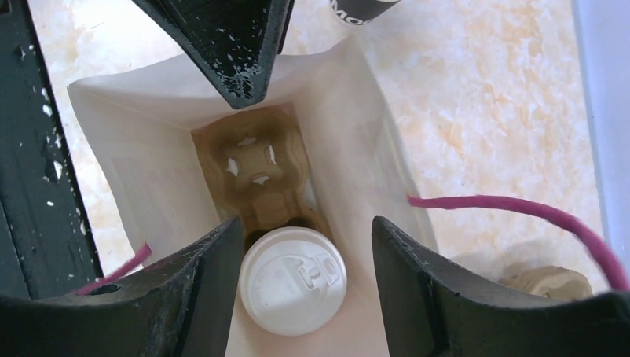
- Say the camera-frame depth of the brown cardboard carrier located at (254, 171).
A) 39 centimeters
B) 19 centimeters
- A) 39 centimeters
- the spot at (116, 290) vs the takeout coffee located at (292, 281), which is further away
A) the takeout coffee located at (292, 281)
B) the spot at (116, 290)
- A) the takeout coffee located at (292, 281)
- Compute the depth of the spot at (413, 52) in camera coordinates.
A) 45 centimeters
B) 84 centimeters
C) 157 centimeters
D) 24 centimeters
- A) 45 centimeters
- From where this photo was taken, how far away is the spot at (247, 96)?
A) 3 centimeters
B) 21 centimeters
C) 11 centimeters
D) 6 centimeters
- C) 11 centimeters
